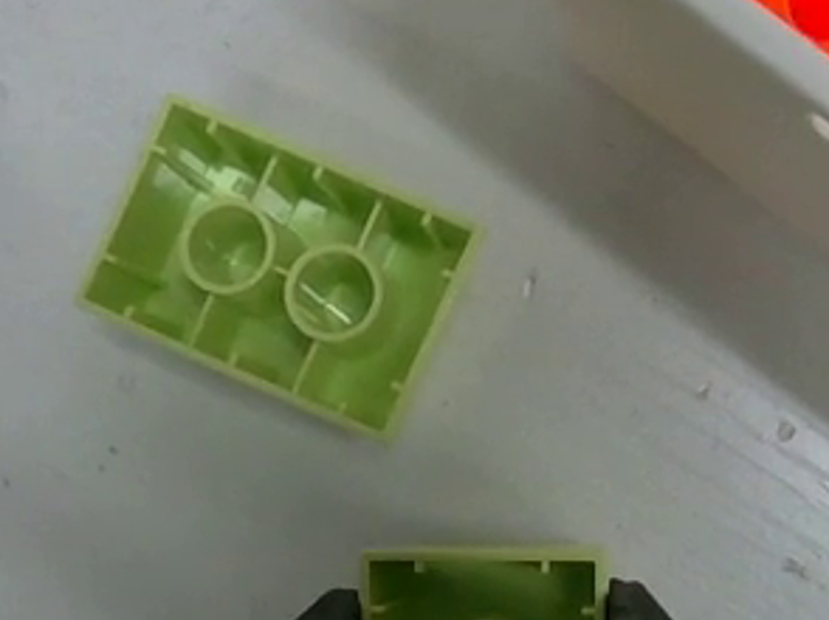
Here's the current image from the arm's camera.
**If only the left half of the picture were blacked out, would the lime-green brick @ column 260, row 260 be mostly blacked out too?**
yes

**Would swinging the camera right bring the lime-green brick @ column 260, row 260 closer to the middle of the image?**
no

